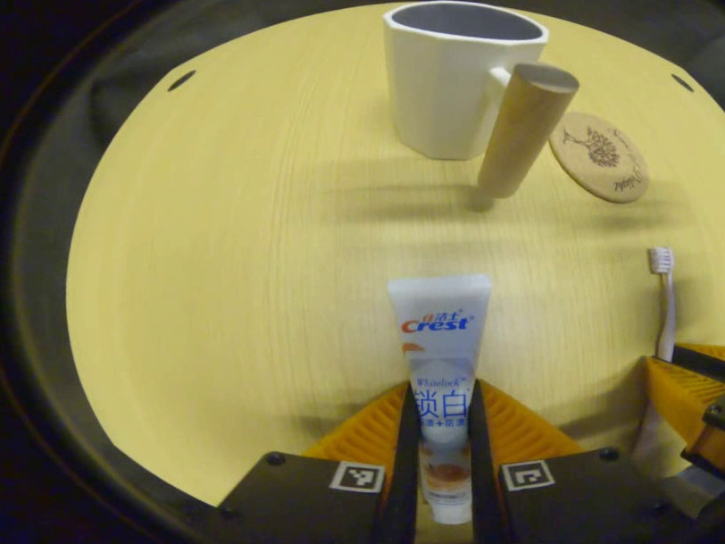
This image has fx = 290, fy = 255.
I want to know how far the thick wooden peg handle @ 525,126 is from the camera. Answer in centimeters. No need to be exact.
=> The camera is 8 cm from the thick wooden peg handle @ 525,126.
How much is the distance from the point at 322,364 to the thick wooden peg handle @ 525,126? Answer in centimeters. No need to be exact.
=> Around 16 cm.
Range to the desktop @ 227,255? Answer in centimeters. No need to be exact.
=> Approximately 18 cm.
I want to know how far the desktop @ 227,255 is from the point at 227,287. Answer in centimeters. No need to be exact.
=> About 2 cm, straight-line.
